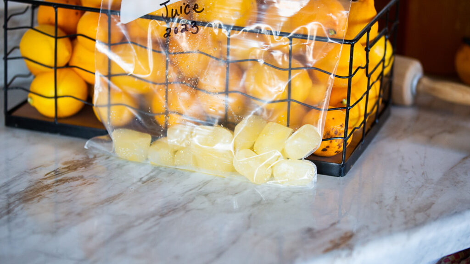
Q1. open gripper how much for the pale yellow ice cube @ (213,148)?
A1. Approximately 41 mm

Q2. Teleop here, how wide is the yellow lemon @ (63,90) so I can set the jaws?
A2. Approximately 65 mm

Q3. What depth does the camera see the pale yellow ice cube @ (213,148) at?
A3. Approximately 672 mm

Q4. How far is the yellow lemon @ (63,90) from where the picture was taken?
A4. Approximately 754 mm

